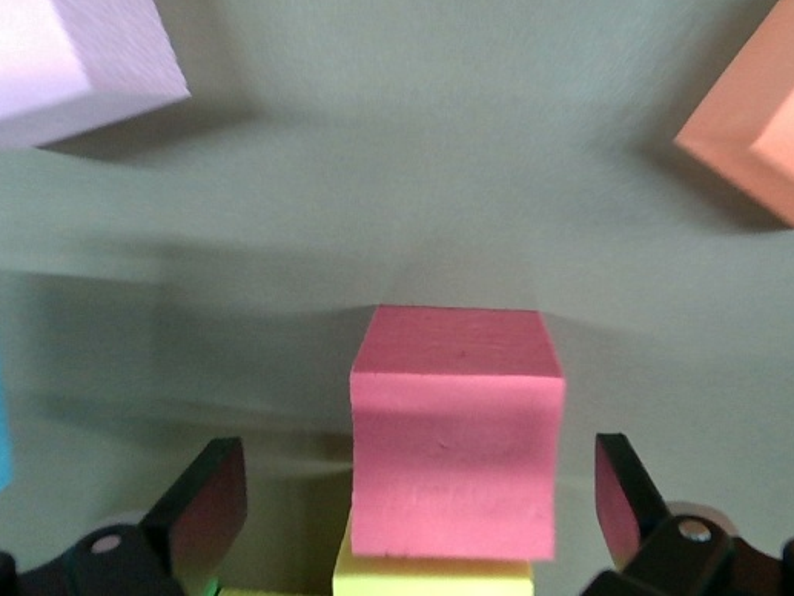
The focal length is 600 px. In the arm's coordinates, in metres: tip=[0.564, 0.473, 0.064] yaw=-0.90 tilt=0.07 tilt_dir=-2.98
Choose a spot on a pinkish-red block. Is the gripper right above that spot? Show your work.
Pinkish-red block: at (458, 426)
Spot straight below the gripper: (421, 442)
Offset right in the picture ≈ 0.010 m
Offset up in the picture ≈ 0.005 m
Picture right, in the arm's axes = (cos(yaw), sin(yaw)) = (cos(-0.90), sin(-0.90)) = (0.622, -0.783)
Picture up, in the arm's axes = (-sin(yaw), cos(yaw)) = (0.783, 0.622)
Move = offset right × picture right + offset up × picture up = 0.010 × (0.622, -0.783) + 0.005 × (0.783, 0.622) = (0.010, -0.005) m
Goal = tip + move = (0.564, 0.473) + (0.010, -0.005) = (0.574, 0.468) m
Distance to move = √(0.010² + (-0.005)²) = 0.011 m
Lined up (within 0.02 m)? 0.011 < 0.02, so yes
